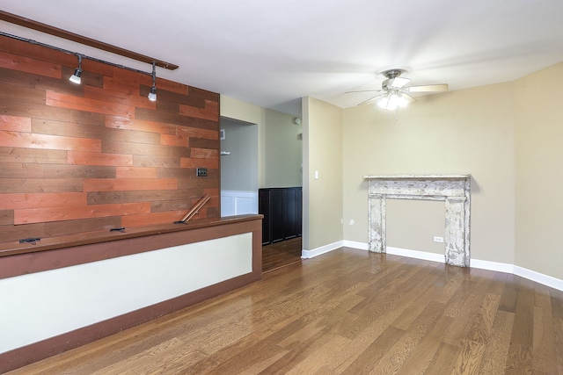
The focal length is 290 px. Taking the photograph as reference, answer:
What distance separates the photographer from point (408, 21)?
7.88 ft

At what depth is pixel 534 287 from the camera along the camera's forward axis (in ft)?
10.9

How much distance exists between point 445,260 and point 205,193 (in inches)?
146

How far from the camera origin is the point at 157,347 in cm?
216

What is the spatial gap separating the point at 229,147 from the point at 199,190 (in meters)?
1.82

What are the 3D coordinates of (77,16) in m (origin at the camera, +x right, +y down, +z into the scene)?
(-1.63, -1.38, 2.34)

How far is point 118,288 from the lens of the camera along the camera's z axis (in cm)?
238

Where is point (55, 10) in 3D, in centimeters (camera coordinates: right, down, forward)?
(-175, -137, 227)

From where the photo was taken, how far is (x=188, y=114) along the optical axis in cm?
411

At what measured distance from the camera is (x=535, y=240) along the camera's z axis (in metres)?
3.56

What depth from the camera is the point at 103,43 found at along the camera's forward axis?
2.80 meters

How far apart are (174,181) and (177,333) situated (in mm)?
2133

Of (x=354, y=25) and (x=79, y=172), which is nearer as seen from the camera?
(x=354, y=25)

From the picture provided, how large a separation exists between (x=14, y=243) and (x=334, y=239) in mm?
4281

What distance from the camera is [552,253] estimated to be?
3.37m

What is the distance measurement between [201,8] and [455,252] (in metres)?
4.39

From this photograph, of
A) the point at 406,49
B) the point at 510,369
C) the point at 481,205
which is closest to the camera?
the point at 510,369

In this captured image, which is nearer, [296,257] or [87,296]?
[87,296]

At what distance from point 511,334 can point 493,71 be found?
2906mm

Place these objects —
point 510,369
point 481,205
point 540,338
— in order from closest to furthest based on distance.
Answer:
point 510,369, point 540,338, point 481,205

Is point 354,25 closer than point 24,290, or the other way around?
point 24,290

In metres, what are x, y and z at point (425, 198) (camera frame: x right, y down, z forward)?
(2.22, 0.16, 4.51)

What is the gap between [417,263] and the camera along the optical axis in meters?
4.27
